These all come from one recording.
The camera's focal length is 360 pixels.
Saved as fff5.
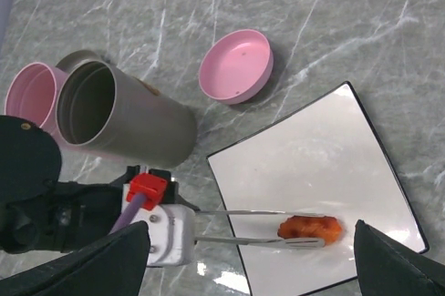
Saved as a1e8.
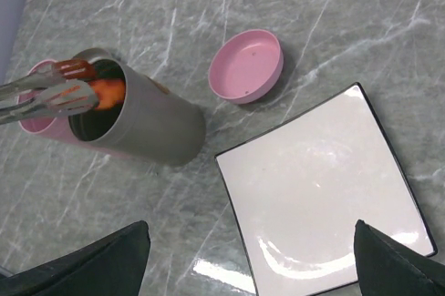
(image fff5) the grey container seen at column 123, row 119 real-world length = 7 inches.
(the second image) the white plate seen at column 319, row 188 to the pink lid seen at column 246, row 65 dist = 8 inches.
